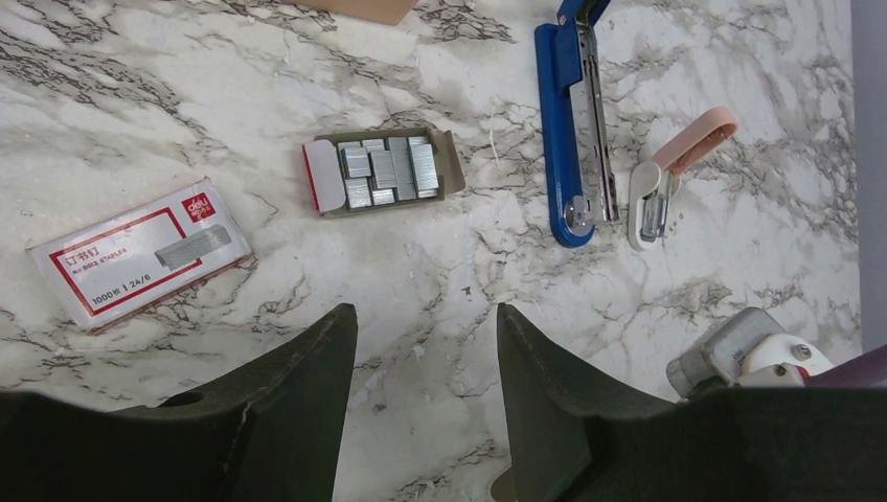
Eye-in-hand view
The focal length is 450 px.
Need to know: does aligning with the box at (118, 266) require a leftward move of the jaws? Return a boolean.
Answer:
True
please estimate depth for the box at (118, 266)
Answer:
Roughly 176 mm.
